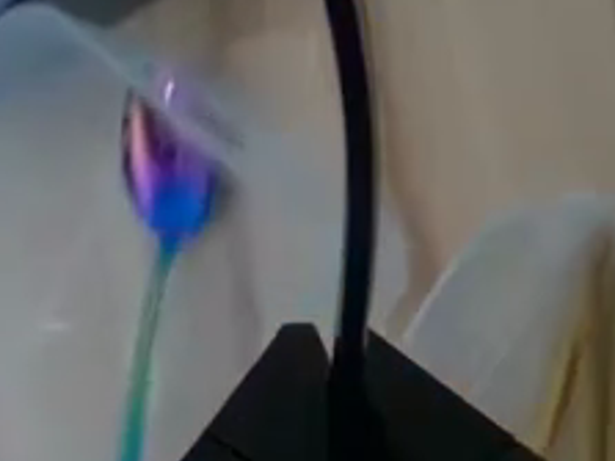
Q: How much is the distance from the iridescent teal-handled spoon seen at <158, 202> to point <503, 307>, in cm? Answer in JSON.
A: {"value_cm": 12.7}
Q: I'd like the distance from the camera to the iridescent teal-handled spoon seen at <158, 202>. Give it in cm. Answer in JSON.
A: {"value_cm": 32.4}
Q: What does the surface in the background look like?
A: It is a plain, light beige or tan surface.
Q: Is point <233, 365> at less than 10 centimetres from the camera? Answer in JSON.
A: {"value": false}
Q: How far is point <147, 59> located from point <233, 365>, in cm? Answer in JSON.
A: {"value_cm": 12.1}
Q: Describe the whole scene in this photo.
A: A shiny spoon coloured purple, blue and teal rests in something whitish and translucent on the left. A black cable-like strip runs down the middle to dark gripper parts at the bottom. On the right is another pale, curved item with thin yellowish sticks or strips, and the background is beige.
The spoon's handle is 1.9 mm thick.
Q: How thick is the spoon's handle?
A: 1.9 mm
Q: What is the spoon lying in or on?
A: The spoon is lying in a whitish, translucent container or sheet on the left.
